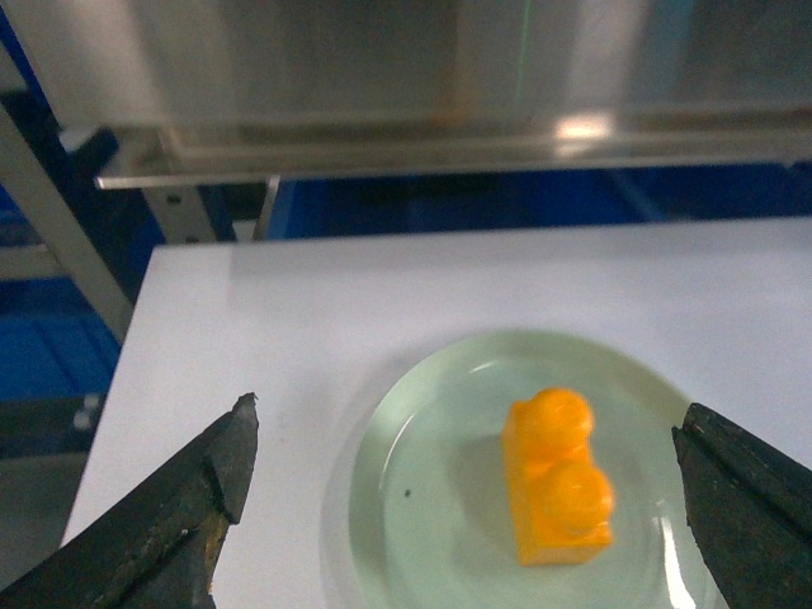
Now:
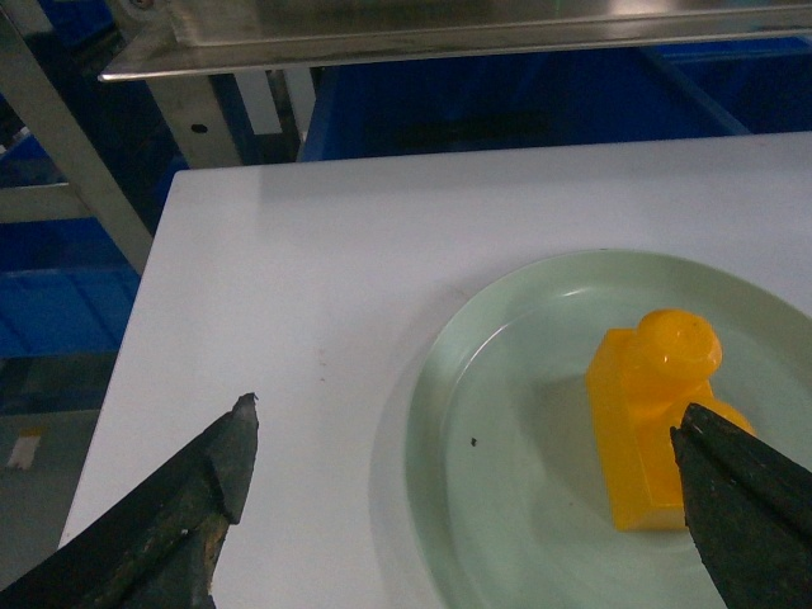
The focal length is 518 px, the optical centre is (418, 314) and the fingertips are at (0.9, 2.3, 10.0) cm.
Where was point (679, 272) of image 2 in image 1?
[579, 348]
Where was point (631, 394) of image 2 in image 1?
[529, 454]
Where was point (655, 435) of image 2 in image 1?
[546, 487]
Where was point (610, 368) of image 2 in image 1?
[514, 432]
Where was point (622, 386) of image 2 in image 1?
[522, 447]
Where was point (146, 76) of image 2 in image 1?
[138, 181]
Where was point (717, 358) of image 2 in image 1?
[590, 427]
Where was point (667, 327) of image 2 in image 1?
[553, 403]
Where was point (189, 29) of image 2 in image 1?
[174, 139]
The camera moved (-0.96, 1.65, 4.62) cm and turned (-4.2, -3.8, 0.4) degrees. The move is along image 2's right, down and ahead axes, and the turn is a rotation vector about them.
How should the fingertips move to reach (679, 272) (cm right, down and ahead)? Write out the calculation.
Match in image 1: (579, 348)
Lens distortion: small
Without the rotation = (579, 348) rotated by (4.2, 3.8, -0.4) degrees = (617, 309)
Shift in x = 617 - 679 = -62 px
Pixels from centre = 617 - 418 = 199 px
Depth = (focal length * move right - pixels from centre * move ahead) / shift = (518 * (-0.96) - 199 * 4.62) / (-62) = (-497.28 - 919.38) / (-62) = -1416.66 / (-62) = 22.8 cm
Right of the camera = (x - centre x) * depth / focal length = (679 - 418) * 22.8 / 518 = 11.5 cm
Down from the camera = (y - centre y) * depth / focal length = (272 - 314) * 22.8 / 518 = -1.8 cm
From the fingertips = (right, down, depth) - fingertips = (11.5, -1.8, 22.8) - (0.9, 2.3, 10.0) = (10.6, -4.1, 12.8) cm
If I closed now, would that point be between the fingertips? no
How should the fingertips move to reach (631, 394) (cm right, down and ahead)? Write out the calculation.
Match in image 1: (529, 454)
Lens distortion: small
Without the rotation = (529, 454) rotated by (4.2, 3.8, -0.4) degrees = (564, 415)
Shift in x = 564 - 631 = -67 px
Pixels from centre = 564 - 418 = 146 px
Depth = (focal length * move right - pixels from centre * move ahead) / shift = (518 * (-0.96) - 146 * 4.62) / (-67) = (-497.28 - 674.52) / (-67) = -1171.8 / (-67) = 17.5 cm
Right of the camera = (x - centre x) * depth / focal length = (631 - 418) * 17.5 / 518 = 7.2 cm
Down from the camera = (y - centre y) * depth / focal length = (394 - 314) * 17.5 / 518 = 2.7 cm
From the fingertips = (right, down, depth) - fingertips = (7.2, 2.7, 17.5) - (0.9, 2.3, 10.0) = (6.3, 0.4, 7.5) cm
If I closed now, would that point be between the fingertips? no
